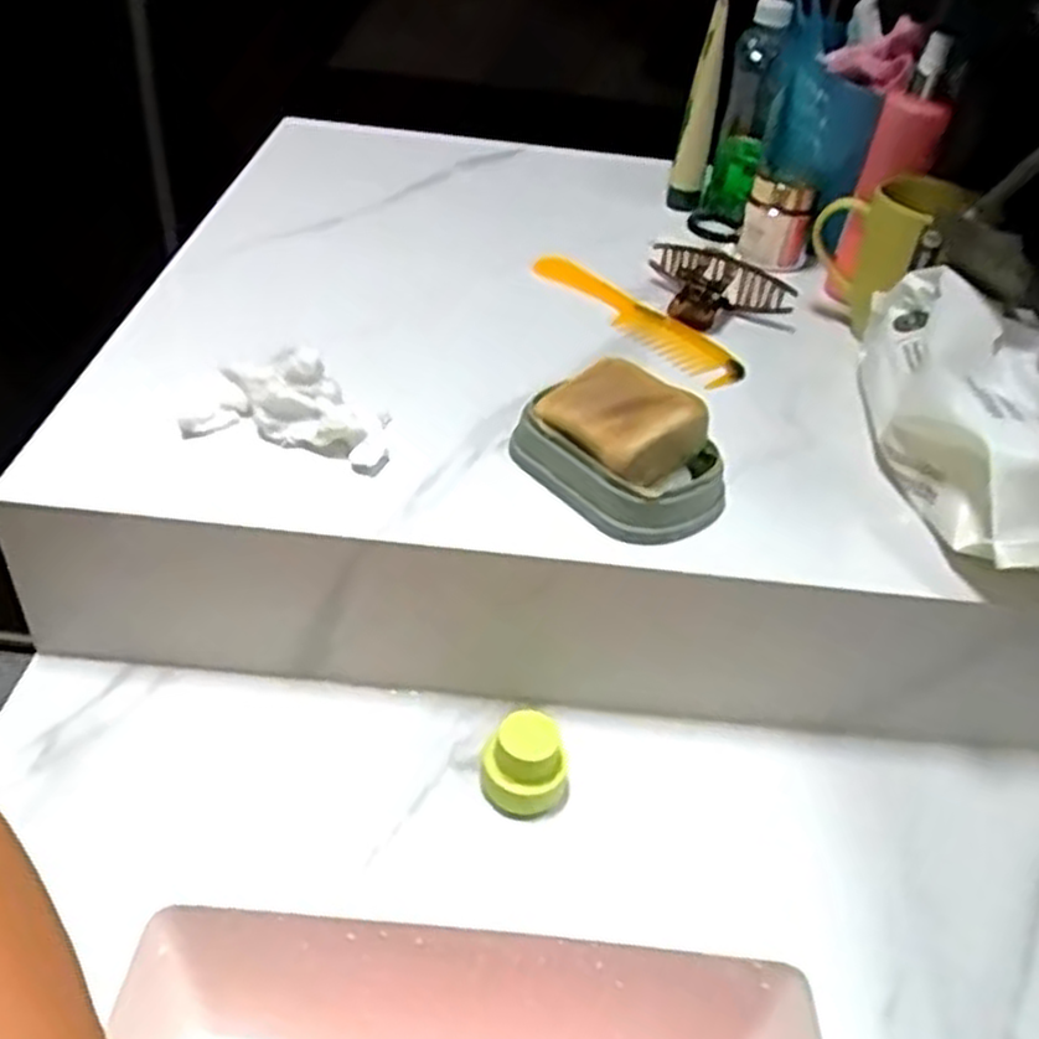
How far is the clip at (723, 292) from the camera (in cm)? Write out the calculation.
Edge pixels: (652, 249), (789, 311)
Real span ≈ 11.4 cm
Apparent span = √((789 − 652)² + (311 − 249)²) = 150 px
Focal length ≈ 960 px
Depth = focal length × real span / apparent span = 960 × 11.4 / 150 = 73.0 cm
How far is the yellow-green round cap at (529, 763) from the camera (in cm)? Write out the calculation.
Edge pixels: (524, 709), (524, 819)
Real span ≈ 6.1 cm
Apparent span = 819 − 709 = 110 px
Depth = focal length × real span / apparent span = 960 × 6.1 / 110 = 53.2 cm
